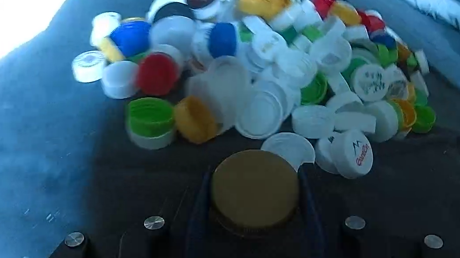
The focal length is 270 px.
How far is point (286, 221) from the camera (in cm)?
10.4
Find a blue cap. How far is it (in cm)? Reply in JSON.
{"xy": [222, 36], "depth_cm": 18.9}
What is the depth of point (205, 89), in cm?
17.0
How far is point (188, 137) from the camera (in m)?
0.16
